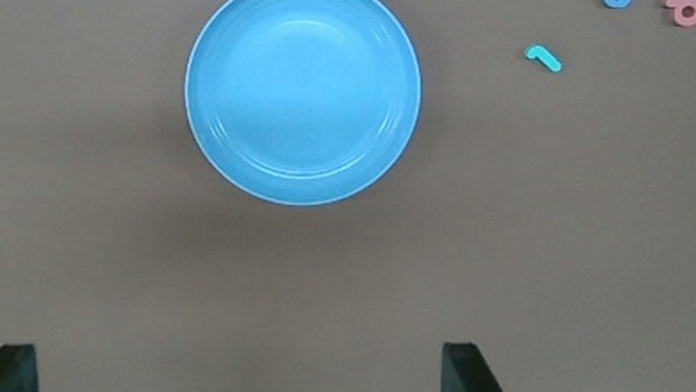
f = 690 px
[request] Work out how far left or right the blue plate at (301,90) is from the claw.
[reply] Around 24mm right.
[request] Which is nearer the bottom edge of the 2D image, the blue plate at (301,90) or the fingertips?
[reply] The fingertips are nearer the bottom of the 2D image than the blue plate at (301,90).
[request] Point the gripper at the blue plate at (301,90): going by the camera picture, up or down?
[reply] That's a move up.
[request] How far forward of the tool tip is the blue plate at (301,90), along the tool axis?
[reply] I'd say 432mm.
